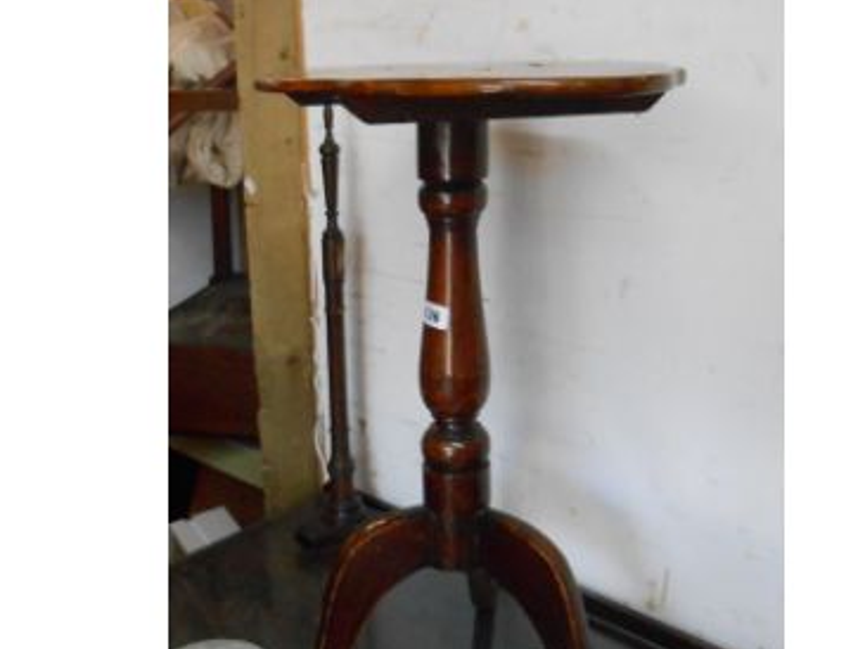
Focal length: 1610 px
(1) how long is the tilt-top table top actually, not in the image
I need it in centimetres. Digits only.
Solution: 26.7
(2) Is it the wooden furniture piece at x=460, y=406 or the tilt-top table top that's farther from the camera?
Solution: wooden furniture piece
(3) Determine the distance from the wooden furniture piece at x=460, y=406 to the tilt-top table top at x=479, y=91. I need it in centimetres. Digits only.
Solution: 28.4
